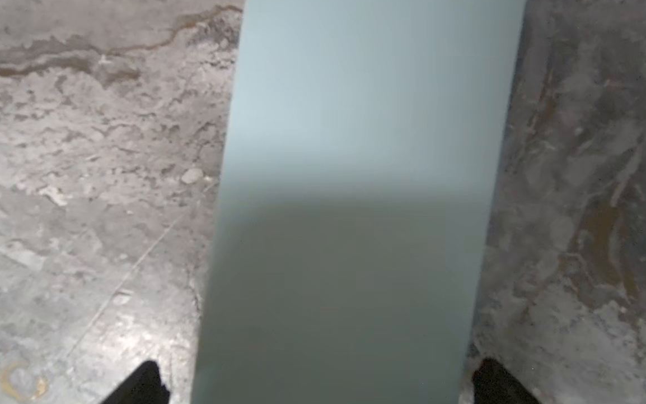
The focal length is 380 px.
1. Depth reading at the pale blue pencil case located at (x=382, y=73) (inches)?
It's about 3.2 inches away.
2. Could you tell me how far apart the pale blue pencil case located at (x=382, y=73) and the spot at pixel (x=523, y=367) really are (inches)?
About 3.8 inches apart.
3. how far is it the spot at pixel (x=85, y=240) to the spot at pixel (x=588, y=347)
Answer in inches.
It comes to 6.2 inches.
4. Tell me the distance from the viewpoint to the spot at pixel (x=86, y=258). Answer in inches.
Roughly 4.5 inches from the viewpoint.
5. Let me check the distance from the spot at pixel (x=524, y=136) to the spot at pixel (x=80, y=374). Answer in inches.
About 5.9 inches apart.
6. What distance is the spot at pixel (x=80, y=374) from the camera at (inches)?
4.6 inches, roughly.
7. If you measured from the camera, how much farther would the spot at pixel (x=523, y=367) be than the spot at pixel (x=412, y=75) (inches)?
1.5 inches.
